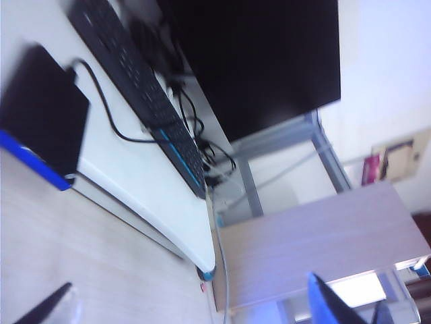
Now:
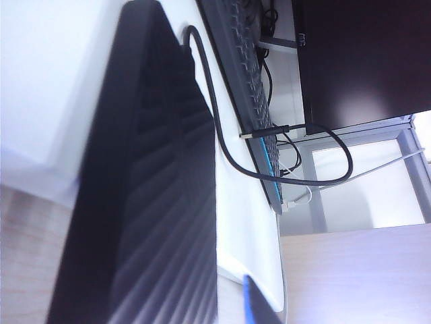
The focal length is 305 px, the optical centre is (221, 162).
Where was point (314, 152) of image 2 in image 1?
[249, 161]
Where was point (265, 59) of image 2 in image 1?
[184, 90]
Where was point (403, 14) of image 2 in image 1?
[258, 42]
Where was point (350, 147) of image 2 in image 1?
[277, 152]
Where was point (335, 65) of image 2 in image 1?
[228, 84]
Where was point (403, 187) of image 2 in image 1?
[320, 175]
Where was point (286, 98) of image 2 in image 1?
[212, 119]
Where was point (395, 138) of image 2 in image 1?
[310, 138]
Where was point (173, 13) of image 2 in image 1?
[62, 52]
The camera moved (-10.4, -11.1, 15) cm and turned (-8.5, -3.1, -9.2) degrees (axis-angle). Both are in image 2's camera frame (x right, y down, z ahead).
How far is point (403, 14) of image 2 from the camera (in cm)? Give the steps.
Same point in image 1: (258, 42)
Lens distortion: small
Corrected for the turn = (258, 42) rotated by (8.5, 3.1, 9.2) degrees = (302, -6)
Shift in x = 302 − 403 = -101 px
Pixels from centre = 302 − 221 = 81 px
Depth = (focal length × move right − pixels from centre × move ahead) / shift = (305 × (-10.4) − 81 × 15) / (-101) = (-3172 − 1215) / (-101) = -4387 / (-101) = 43.4 cm
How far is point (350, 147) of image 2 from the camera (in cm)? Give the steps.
Same point in image 1: (277, 152)
Lens distortion: small
Corrected for the turn = (277, 152) rotated by (8.5, 3.1, 9.2) degrees = (300, 117)
Shift in x = 300 − 350 = -50 px
Pixels from centre = 300 − 221 = 79 px
Depth = (focal length × move right − pixels from centre × move ahead) / shift = (305 × (-10.4) − 79 × 15) / (-50) = (-3172 − 1185) / (-50) = -4357 / (-50) = 87.1 cm
